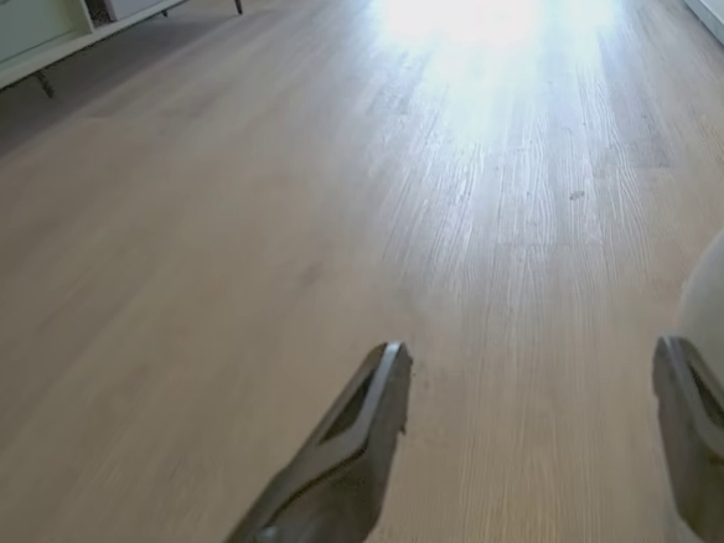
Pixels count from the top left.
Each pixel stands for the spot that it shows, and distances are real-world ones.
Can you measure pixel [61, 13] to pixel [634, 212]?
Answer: 1.50 metres
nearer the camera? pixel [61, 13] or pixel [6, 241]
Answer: Pixel [6, 241]
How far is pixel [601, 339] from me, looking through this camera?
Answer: 0.78 metres
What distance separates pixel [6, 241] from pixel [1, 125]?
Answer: 0.69 metres
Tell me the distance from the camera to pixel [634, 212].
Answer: 1.01 metres
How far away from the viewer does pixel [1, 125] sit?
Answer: 1.83 metres
